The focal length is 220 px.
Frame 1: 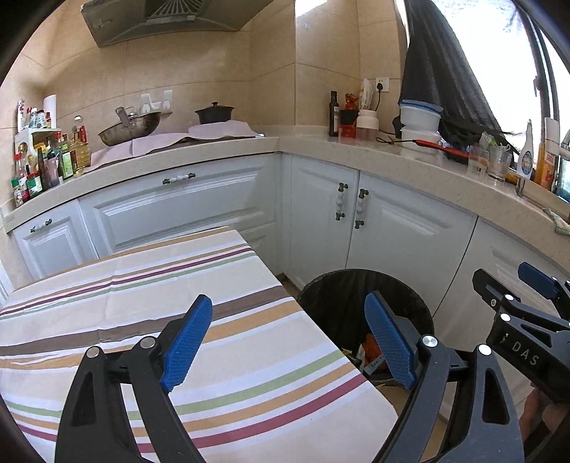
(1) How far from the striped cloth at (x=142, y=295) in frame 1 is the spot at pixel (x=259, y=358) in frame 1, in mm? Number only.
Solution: 224
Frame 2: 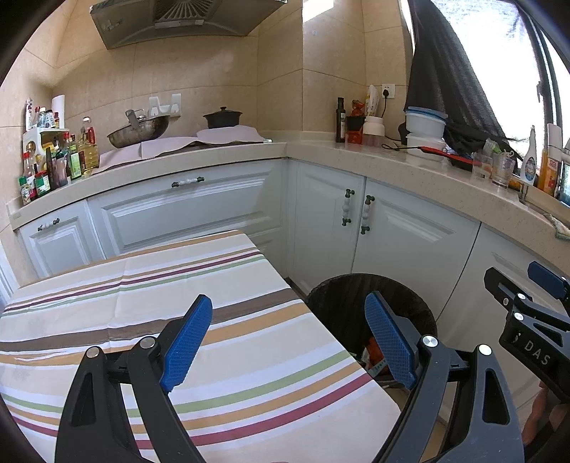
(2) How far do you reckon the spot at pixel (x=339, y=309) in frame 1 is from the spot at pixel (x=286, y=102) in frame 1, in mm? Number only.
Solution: 917
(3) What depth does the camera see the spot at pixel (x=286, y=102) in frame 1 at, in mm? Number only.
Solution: 887
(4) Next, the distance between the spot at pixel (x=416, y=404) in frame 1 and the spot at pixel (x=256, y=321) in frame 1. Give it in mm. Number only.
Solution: 247
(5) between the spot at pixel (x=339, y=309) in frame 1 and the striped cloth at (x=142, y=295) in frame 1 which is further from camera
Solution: spot at pixel (x=339, y=309) in frame 1
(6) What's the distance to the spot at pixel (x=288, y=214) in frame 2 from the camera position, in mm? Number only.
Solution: 974
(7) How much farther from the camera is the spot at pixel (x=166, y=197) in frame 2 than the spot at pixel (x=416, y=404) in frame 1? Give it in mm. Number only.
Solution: 632
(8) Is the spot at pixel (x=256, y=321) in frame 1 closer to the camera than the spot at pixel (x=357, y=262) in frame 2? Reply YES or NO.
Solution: YES.
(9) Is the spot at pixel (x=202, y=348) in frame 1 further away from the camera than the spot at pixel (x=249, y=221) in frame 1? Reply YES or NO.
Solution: NO.
